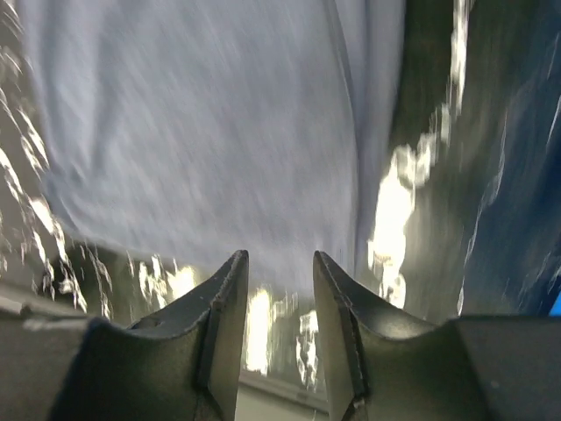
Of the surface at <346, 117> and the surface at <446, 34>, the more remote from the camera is the surface at <346, 117>.
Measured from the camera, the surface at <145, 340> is 42 mm away.
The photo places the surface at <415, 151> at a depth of 219 mm.
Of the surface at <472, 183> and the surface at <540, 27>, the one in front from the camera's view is the surface at <540, 27>.
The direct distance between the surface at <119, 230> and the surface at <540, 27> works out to 349 mm.
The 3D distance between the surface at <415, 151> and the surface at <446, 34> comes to 67 mm.
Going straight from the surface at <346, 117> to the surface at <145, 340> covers 207 mm.
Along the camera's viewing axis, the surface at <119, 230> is 330 mm out.
